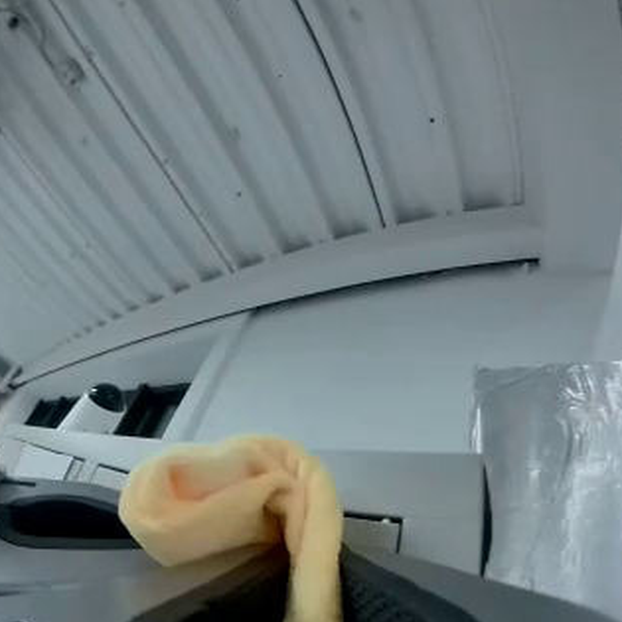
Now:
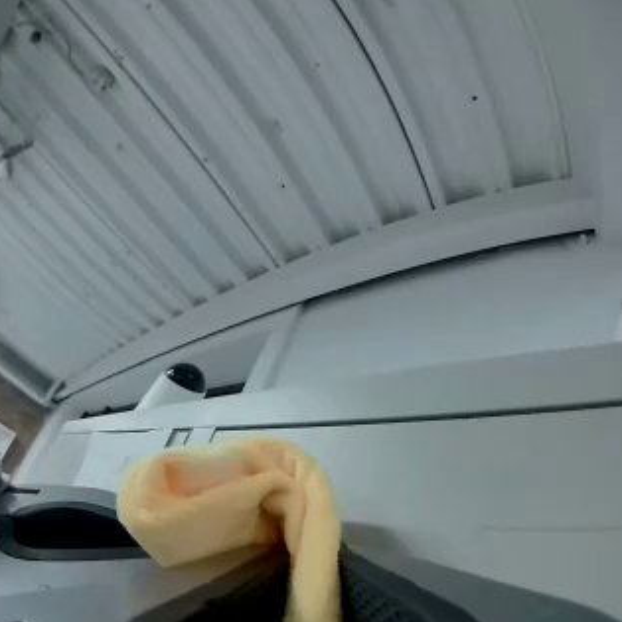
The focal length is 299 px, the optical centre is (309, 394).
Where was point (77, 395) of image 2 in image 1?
[34, 383]
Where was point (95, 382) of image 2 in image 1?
[51, 370]
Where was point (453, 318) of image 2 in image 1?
[386, 339]
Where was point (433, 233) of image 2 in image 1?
[382, 251]
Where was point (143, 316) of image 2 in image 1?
[100, 309]
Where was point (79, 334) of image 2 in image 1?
[38, 321]
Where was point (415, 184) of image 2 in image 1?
[367, 201]
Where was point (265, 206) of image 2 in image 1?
[221, 211]
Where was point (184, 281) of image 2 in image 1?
[141, 277]
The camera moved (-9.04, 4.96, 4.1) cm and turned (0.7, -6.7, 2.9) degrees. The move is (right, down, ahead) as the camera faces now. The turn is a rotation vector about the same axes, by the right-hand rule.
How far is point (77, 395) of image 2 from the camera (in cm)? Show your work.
Match in image 1: (34, 383)
Lens distortion: too large to triangulate
Depth by eye ≈ 330.1 cm
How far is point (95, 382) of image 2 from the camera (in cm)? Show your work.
Match in image 1: (51, 370)
Lens distortion: too large to triangulate
Depth by eye ≈ 273.5 cm
